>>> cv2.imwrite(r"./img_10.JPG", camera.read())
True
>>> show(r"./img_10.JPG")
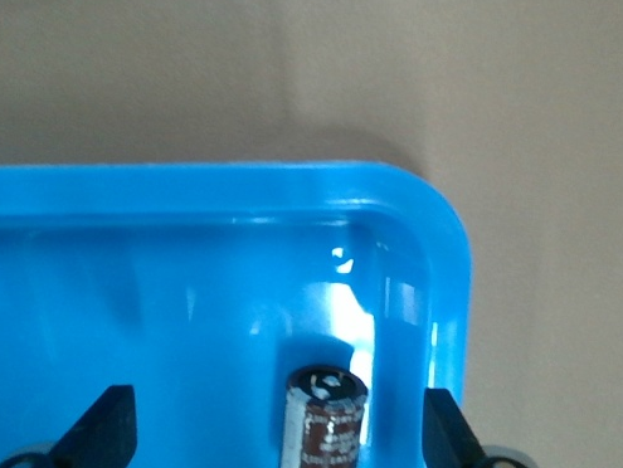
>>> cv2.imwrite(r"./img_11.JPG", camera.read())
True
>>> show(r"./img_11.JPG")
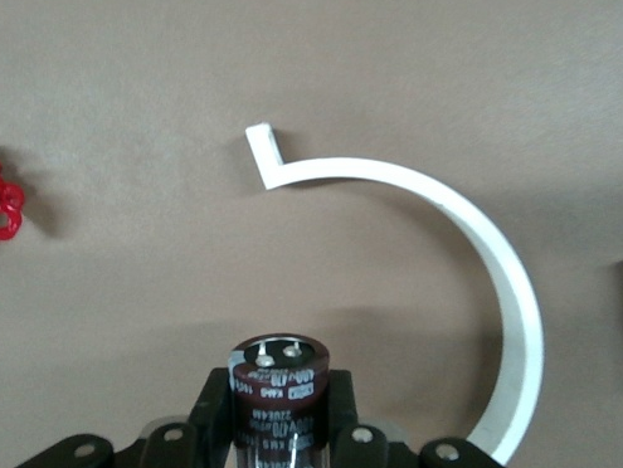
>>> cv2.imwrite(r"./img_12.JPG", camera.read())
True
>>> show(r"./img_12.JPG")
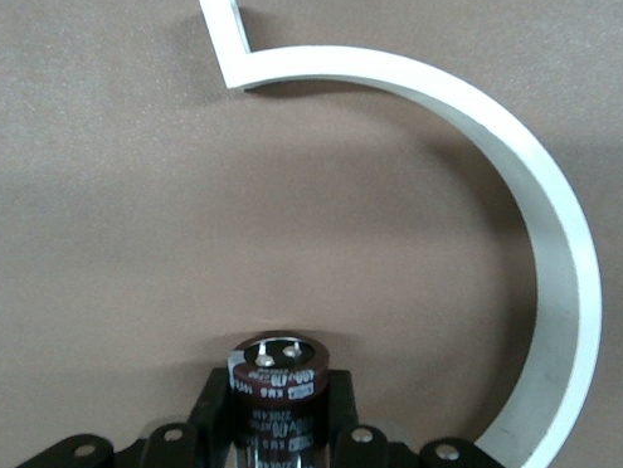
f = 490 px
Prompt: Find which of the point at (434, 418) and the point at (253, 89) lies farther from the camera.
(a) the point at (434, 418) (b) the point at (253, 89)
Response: (a) the point at (434, 418)

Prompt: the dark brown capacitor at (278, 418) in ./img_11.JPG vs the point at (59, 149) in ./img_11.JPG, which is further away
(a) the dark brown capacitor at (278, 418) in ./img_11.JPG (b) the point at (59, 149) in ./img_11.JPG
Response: (b) the point at (59, 149) in ./img_11.JPG

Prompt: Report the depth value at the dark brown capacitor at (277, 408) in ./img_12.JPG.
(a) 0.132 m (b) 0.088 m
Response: (a) 0.132 m

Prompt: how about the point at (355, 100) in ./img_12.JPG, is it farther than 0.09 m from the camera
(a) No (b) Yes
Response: (b) Yes

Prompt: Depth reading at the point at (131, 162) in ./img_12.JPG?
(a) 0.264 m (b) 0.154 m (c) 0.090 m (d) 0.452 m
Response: (b) 0.154 m

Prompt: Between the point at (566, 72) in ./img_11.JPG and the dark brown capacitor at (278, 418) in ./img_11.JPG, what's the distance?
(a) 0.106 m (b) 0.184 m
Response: (b) 0.184 m

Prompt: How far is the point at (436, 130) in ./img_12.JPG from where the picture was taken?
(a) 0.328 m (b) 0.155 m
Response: (b) 0.155 m

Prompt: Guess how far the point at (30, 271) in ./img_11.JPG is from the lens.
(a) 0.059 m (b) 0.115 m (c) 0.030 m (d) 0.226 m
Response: (d) 0.226 m

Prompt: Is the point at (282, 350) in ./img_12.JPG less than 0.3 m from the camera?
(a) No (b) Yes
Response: (b) Yes

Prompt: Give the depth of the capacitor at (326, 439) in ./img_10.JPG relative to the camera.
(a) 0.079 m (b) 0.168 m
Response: (b) 0.168 m

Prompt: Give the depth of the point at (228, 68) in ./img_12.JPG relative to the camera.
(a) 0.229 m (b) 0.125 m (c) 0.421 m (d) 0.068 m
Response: (b) 0.125 m

